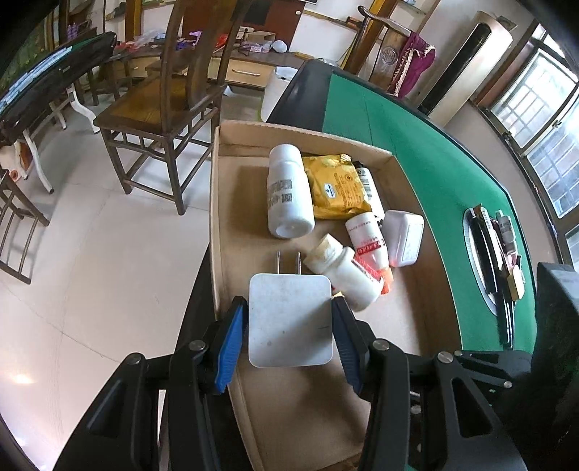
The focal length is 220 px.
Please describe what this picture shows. A black two-fingered gripper holds a white plug-like object with two metal prongs over an open cardboard box containing white bottles, a yellow packet and other small items, with a green-topped table, a tiled floor and wooden furniture around it.
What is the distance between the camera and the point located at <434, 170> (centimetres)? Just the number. 34.3
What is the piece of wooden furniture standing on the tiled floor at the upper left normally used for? It is a chair, which is normally used for sitting on.
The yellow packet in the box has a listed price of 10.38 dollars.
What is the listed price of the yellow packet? 10.38 dollars
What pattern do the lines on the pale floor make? The thin lines divide the floor into large rectangular tiles.
